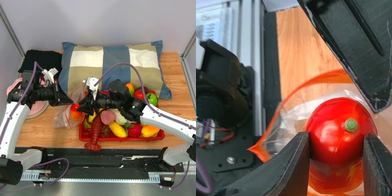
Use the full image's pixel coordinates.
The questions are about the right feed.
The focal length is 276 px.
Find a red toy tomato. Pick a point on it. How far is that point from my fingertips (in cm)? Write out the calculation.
Where the fingertips would meet: pixel (333, 141), depth ≈ 14.9 cm
Red toy tomato: pixel (340, 128), depth ≈ 14.0 cm
Forward = object depth − fingertip depth = 14.0 − 14.9 = -0.9 cm
Right of the fingertips ≈ 0.4 cm
Down from the fingertips ≈ -0.7 cm
Straight-line distance = √(forward² + right² + down²) = √((-0.9)² + 0.4² + (-0.7)²) = 1.2 cm
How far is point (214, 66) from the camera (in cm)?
36.3
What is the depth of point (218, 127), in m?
0.460
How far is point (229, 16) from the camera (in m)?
0.617
